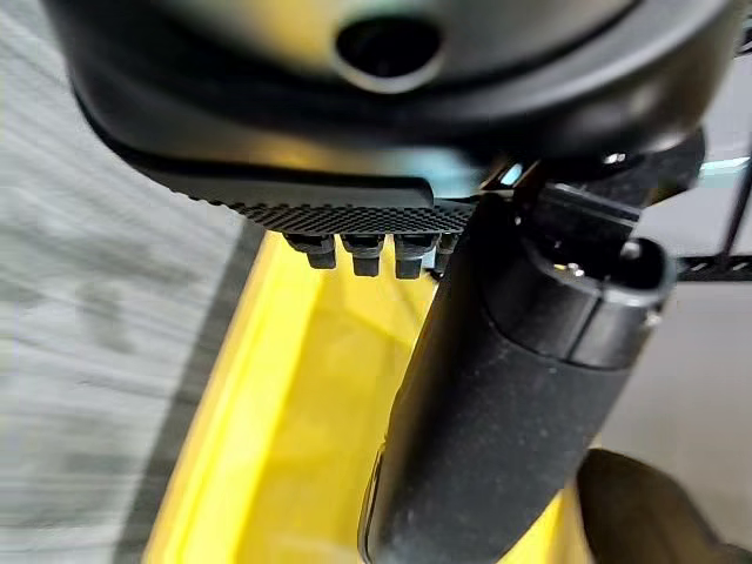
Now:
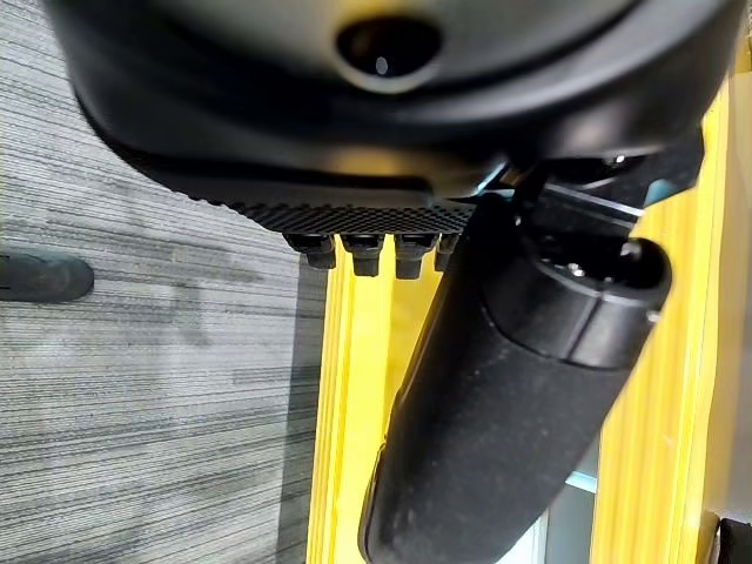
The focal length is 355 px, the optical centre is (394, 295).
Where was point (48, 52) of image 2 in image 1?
out of view
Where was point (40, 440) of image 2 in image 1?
out of view
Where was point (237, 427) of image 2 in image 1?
[32, 531]
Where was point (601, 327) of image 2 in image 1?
on the gripper
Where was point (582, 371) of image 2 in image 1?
on the gripper
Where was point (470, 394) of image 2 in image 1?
on the gripper
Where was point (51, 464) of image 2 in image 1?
out of view
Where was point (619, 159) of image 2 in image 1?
on the gripper
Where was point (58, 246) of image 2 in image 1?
out of view
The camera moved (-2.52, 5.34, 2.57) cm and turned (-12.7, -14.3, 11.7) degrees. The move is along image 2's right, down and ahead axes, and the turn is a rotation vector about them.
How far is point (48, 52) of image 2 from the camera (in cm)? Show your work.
In image 1: out of view, so can't triangulate
Depth by eye ≈ 43.3 cm
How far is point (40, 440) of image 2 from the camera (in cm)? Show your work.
In image 1: out of view, so can't triangulate
Depth by eye ≈ 45.2 cm
